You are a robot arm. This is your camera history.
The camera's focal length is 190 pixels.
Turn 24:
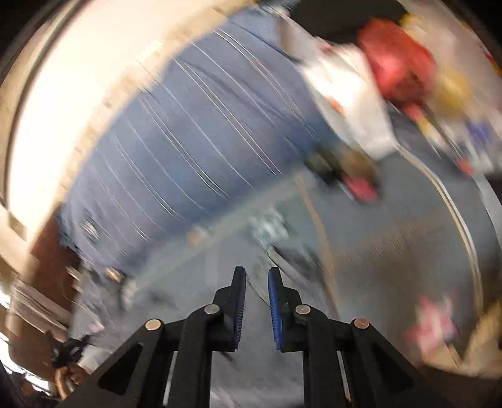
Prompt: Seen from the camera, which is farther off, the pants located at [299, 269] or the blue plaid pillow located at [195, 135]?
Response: The blue plaid pillow.

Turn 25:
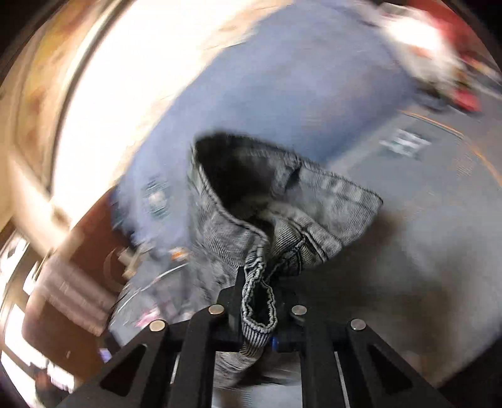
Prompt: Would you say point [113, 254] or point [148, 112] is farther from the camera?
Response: Point [113, 254].

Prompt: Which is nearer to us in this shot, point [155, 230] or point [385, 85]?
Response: Point [385, 85].

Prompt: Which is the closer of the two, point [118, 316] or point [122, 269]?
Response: Point [118, 316].

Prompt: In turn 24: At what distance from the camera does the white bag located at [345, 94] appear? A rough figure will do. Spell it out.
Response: Twenty-seven centimetres.

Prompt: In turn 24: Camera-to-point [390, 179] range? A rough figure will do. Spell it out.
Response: Twenty-eight centimetres.

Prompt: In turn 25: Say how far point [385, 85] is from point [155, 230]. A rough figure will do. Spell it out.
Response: Eighty-six centimetres.

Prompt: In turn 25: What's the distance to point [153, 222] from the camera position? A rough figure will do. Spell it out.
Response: Sixty-five centimetres.

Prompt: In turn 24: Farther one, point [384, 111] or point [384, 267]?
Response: Point [384, 111].

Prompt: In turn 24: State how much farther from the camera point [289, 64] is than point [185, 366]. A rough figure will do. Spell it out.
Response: Twenty-nine centimetres.

